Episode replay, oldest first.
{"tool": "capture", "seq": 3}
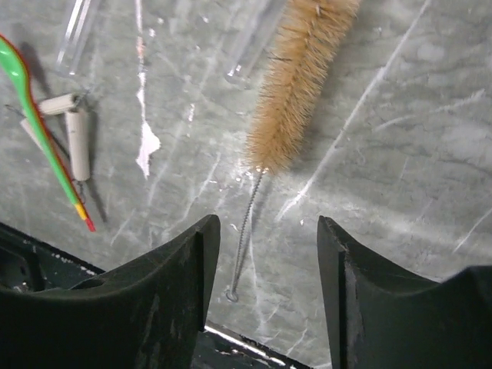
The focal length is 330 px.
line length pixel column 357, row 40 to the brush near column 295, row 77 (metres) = 0.03
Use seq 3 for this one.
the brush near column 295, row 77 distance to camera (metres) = 0.15
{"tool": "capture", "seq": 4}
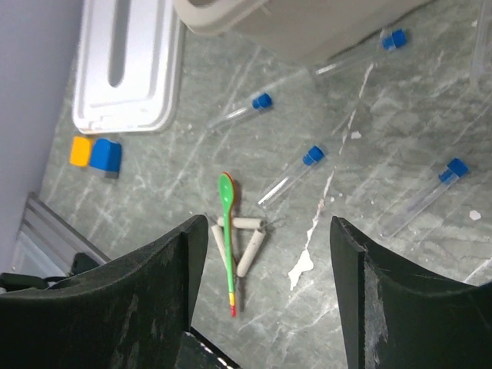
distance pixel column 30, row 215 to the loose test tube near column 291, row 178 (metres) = 0.52
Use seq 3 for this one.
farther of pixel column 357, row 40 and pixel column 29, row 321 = pixel column 357, row 40
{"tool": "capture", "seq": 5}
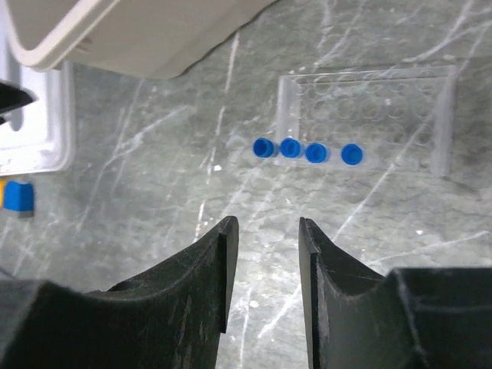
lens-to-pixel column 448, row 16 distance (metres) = 0.24
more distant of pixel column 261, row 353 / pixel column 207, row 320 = pixel column 261, row 353
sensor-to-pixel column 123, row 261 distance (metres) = 0.43
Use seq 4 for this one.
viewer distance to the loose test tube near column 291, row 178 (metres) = 0.32
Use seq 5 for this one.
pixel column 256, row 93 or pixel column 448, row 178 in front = pixel column 448, row 178
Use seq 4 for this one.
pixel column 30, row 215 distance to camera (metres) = 0.62
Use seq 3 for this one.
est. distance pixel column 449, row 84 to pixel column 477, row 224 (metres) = 0.07
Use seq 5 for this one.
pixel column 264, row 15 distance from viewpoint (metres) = 0.32
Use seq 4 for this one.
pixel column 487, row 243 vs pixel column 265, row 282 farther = pixel column 265, row 282
